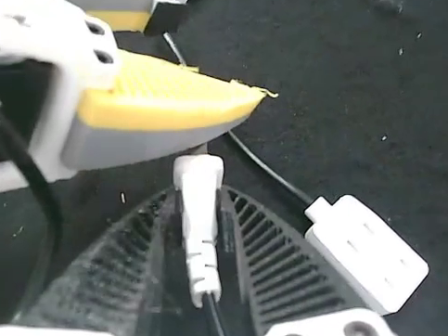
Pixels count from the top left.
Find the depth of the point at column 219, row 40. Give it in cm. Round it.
approx. 24 centimetres
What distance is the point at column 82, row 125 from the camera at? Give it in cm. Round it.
approx. 9 centimetres
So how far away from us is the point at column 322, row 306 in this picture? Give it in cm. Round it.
approx. 9 centimetres
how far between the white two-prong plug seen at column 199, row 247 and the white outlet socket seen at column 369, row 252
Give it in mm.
approx. 100 millimetres
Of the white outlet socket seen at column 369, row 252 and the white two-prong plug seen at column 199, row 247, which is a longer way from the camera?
the white outlet socket
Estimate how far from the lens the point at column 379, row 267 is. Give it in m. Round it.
approx. 0.18 metres
